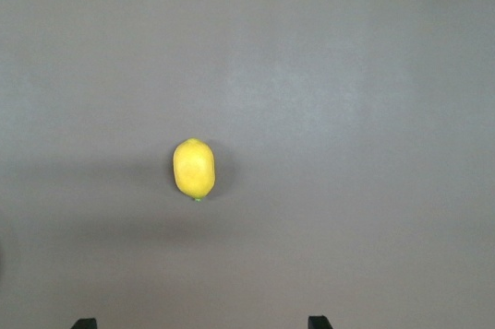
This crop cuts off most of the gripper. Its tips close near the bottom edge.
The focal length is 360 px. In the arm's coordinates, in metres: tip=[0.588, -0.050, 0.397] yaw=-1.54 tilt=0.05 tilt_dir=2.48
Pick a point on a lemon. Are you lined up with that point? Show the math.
Lemon: at (193, 158)
Spot straight below the gripper: (226, 190)
Gap right in the picture ≈ -0.043 m
Gap up in the picture ≈ 0.054 m
Picture right, in the arm's axes = (cos(yaw), sin(yaw)) = (cos(-1.54), sin(-1.54)) = (0.031, -1.000)
Picture up, in the arm's axes = (-sin(yaw), cos(yaw)) = (1.000, 0.031)
Move = gap right × picture right + gap up × picture up = -0.043 × (0.031, -1.000) + 0.054 × (1.000, 0.031) = (0.053, 0.045) m
Goal = tip + move = (0.588, -0.050) + (0.053, 0.045) = (0.641, -0.005) m
Distance to move = √(0.053² + 0.045²) = 0.070 m
Lined up (within 0.02 m)? 0.070 ≥ 0.02, so no
